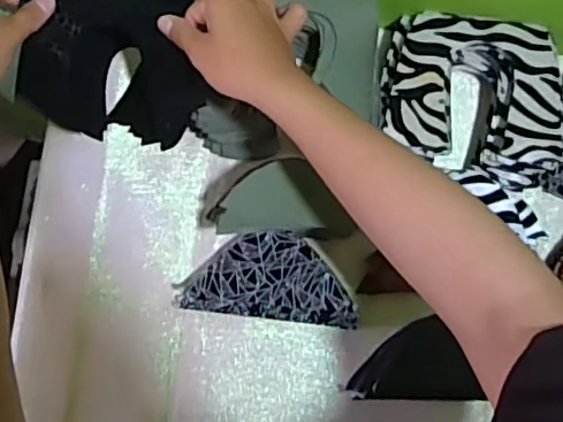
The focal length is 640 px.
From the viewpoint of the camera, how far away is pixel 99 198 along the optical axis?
0.580 metres

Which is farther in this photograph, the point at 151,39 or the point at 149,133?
the point at 149,133

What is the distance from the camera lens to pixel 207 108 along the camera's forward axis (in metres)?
0.543

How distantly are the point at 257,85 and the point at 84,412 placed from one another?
326mm

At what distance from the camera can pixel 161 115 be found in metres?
0.563

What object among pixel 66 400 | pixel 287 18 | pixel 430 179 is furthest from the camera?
pixel 66 400

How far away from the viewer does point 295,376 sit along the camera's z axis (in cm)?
58.4

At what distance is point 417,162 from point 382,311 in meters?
0.209

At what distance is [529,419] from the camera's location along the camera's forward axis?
33.4 cm

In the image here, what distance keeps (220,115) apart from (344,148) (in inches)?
5.88

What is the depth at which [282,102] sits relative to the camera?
1.480ft

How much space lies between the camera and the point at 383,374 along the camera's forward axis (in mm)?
541

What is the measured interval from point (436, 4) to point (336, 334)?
0.307 meters

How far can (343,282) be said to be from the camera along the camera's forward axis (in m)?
0.587

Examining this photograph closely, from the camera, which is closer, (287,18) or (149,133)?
(287,18)

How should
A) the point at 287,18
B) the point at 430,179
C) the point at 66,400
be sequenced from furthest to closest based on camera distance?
the point at 66,400 > the point at 287,18 > the point at 430,179

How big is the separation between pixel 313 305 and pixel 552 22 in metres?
0.328

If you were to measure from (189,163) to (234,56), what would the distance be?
15.9cm

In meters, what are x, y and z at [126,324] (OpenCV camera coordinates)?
(-0.141, 0.103, 0.577)

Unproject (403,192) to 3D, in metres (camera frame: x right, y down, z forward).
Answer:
(0.078, -0.012, 0.418)

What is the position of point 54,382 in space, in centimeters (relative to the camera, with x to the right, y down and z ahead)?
(-19.9, 15.1, 55.6)

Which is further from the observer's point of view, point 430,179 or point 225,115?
point 225,115

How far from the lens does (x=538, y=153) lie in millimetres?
564
